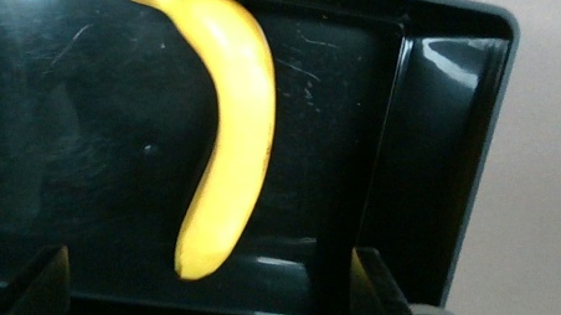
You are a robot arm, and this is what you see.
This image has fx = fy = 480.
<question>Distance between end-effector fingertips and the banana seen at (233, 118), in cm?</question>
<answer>12 cm</answer>
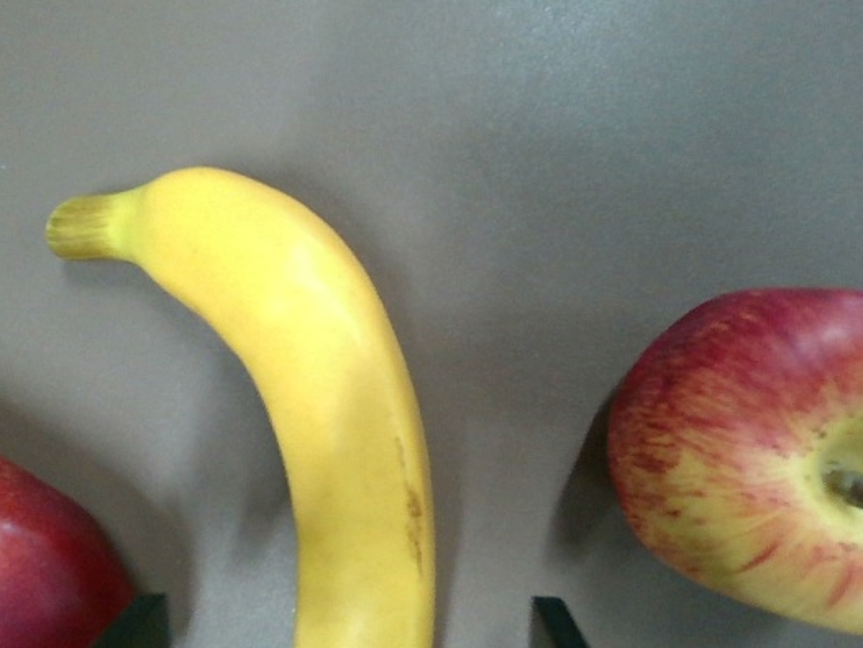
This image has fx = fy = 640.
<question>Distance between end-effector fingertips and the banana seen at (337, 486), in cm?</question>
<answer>5 cm</answer>
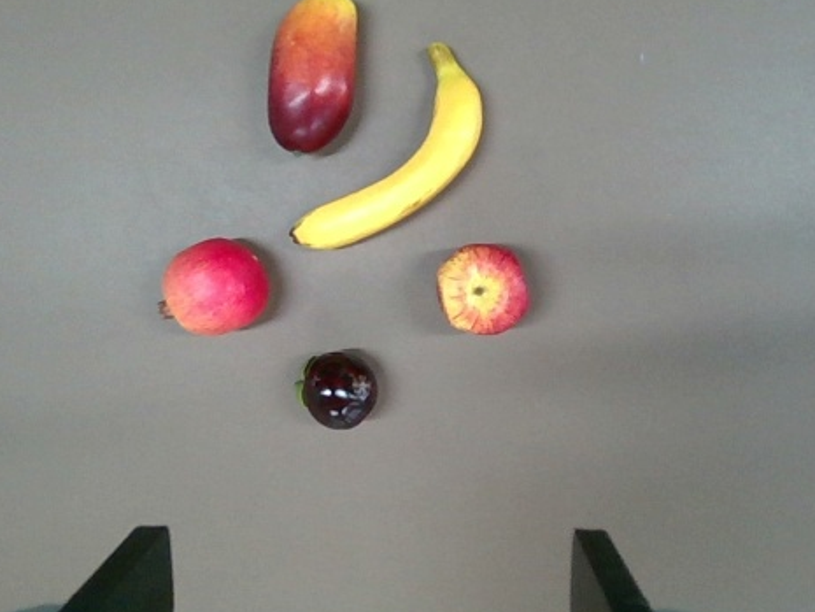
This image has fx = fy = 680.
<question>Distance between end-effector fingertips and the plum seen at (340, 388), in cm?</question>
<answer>36 cm</answer>
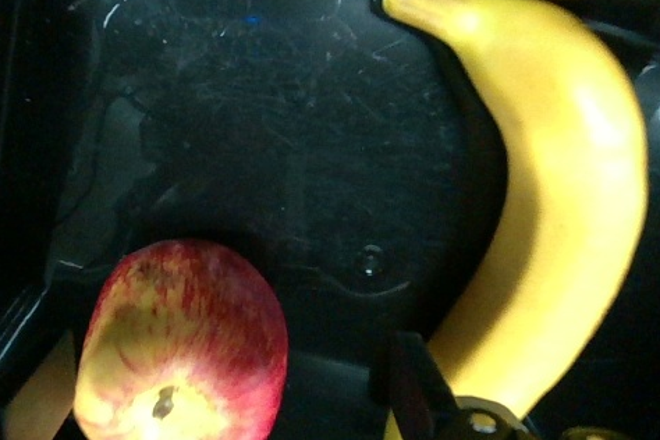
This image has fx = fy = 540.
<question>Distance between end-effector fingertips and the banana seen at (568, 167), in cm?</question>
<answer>12 cm</answer>
